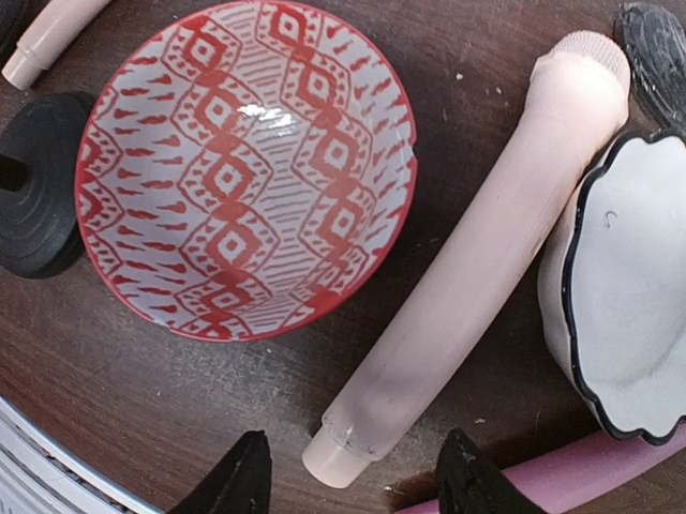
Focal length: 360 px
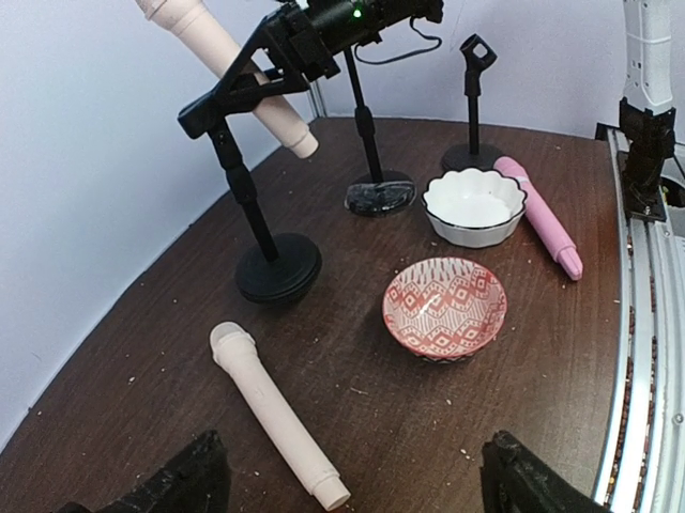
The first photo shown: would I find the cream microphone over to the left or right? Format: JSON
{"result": "right"}
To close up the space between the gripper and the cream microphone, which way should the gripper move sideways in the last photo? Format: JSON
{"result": "left"}
